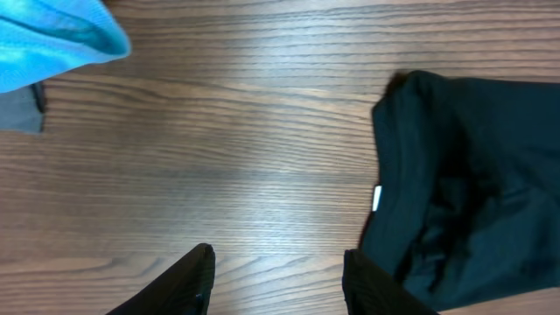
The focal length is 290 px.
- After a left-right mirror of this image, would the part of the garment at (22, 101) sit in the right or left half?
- right
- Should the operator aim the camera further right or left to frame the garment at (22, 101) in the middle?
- left
